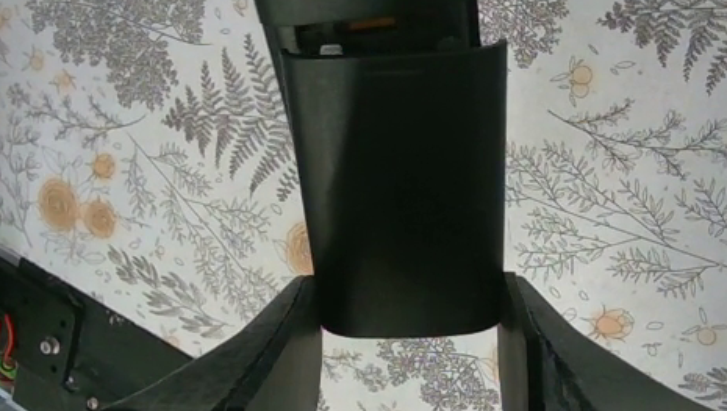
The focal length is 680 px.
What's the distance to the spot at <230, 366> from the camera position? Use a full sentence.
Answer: Seen from the camera, the spot at <230, 366> lies at a depth of 3.7 inches.
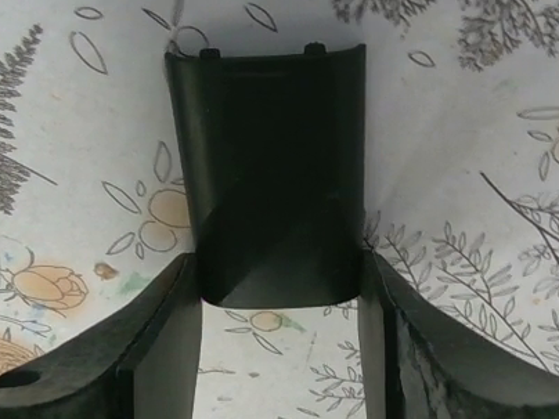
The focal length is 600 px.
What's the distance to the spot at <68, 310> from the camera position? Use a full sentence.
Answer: Seen from the camera, the spot at <68, 310> lies at a depth of 6.4 inches.
